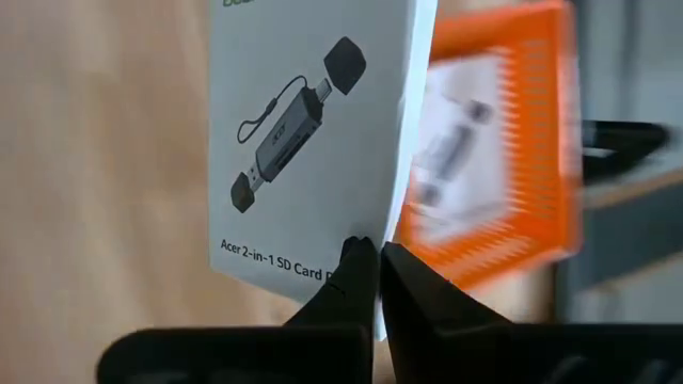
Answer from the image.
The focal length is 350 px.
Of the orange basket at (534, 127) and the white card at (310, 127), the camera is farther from the orange basket.
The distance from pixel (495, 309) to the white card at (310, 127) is 27.3 cm.
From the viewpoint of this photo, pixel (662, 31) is 28.1 cm away.
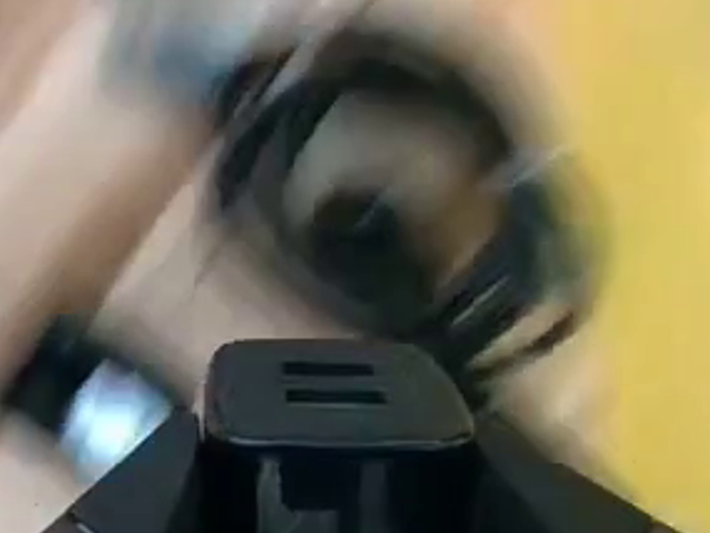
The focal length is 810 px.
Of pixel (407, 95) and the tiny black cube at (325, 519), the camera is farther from pixel (407, 95).
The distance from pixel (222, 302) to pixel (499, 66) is 10.3 cm.
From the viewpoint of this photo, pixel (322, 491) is 8.4 cm away.
